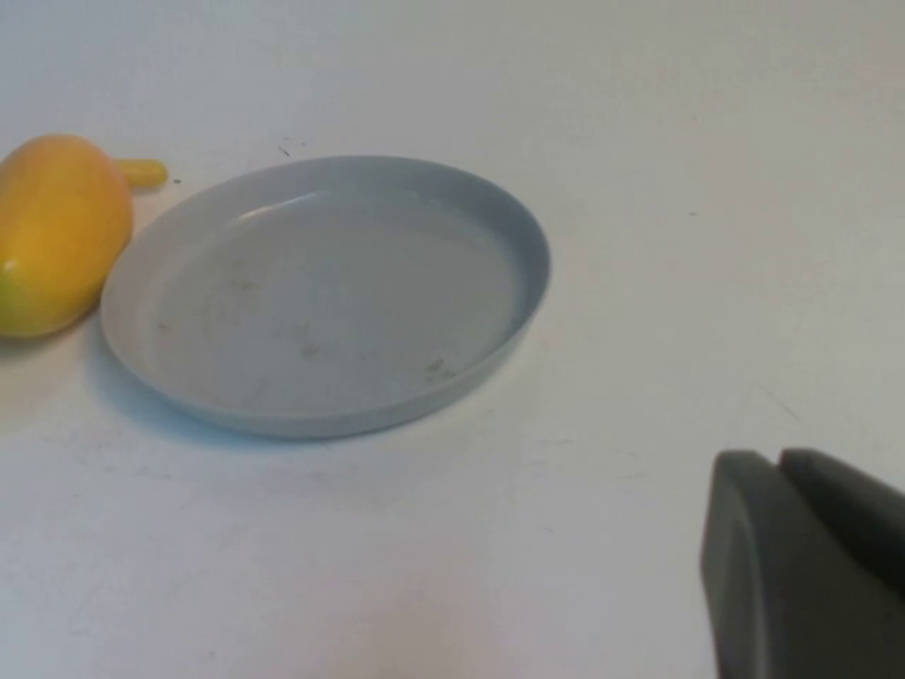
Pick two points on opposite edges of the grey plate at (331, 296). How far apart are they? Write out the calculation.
Physical span ~ 18.1 cm
Edge pixels: (103, 318), (548, 277)
Apparent span = sqrt((548 - 103)**2 + (318 - 277)**2) = 447 px
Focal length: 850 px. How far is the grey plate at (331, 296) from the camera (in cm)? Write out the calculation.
Depth = focal length * physical span / apparent span = 850 * 18.1 / 447 = 34.4 cm
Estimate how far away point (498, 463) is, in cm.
29.7
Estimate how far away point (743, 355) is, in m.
0.34
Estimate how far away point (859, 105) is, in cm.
49.1
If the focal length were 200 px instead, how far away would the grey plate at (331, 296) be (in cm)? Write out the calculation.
Depth = focal length * physical span / apparent span = 200 * 18.1 / 447 = 8.1 cm
